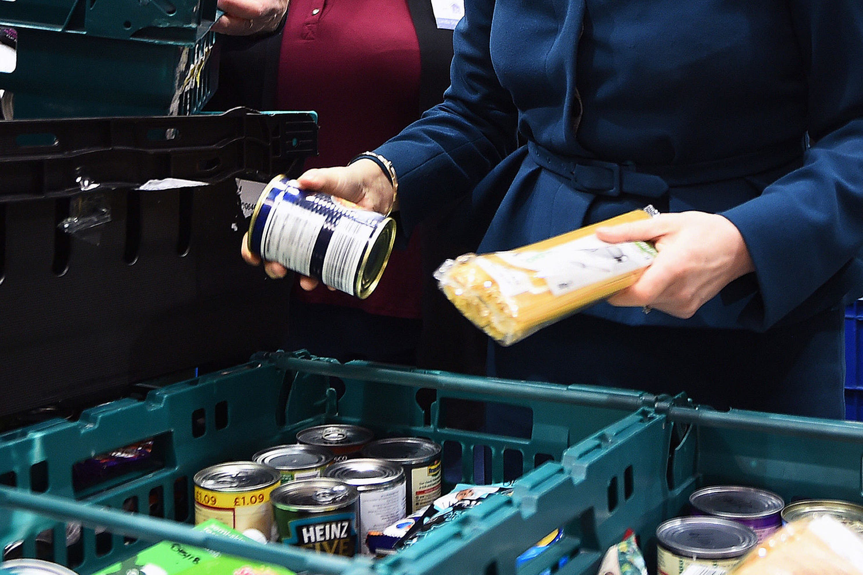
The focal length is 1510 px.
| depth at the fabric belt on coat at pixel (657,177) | 1375 mm. |
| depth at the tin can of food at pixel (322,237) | 1240 mm. |
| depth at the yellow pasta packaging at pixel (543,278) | 1125 mm. |
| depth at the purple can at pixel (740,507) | 1240 mm. |
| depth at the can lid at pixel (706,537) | 1178 mm. |
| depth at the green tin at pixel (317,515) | 1201 mm. |
